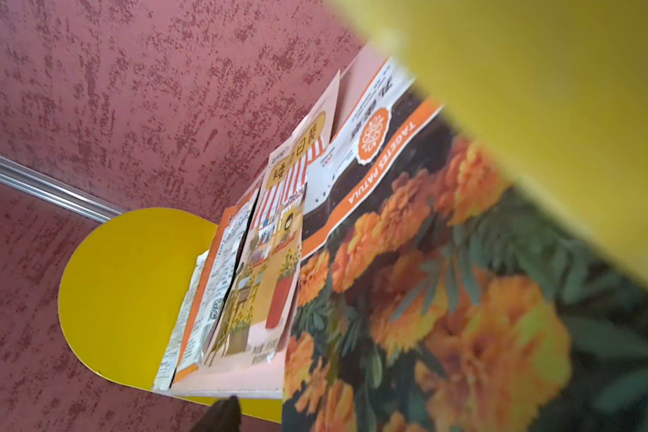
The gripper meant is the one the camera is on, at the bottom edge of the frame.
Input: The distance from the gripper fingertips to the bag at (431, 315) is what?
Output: 0.034 metres
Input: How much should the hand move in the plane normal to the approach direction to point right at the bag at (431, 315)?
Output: 0.019 metres right, 0.027 metres up
